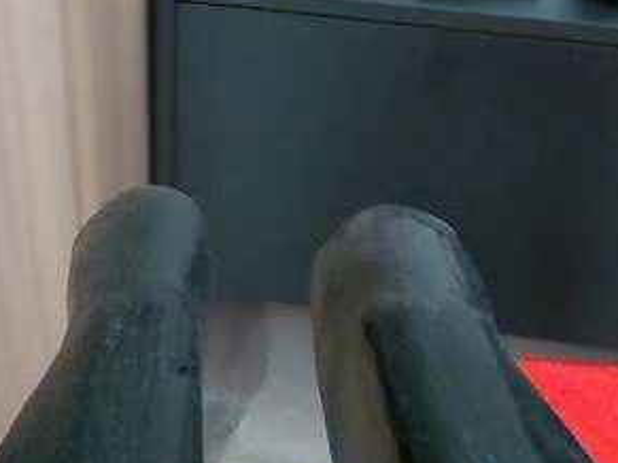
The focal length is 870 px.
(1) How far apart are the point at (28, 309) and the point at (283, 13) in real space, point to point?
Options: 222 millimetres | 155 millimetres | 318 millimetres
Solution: 318 millimetres
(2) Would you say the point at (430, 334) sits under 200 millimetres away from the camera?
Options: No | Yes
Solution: Yes
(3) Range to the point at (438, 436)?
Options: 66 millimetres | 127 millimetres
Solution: 66 millimetres
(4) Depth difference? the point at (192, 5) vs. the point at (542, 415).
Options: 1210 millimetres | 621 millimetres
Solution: 621 millimetres
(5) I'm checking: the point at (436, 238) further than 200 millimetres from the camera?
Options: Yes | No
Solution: No
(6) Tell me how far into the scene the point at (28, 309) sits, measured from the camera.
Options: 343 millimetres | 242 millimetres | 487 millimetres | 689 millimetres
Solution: 689 millimetres
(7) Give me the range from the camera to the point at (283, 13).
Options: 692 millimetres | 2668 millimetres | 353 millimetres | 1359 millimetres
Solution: 692 millimetres
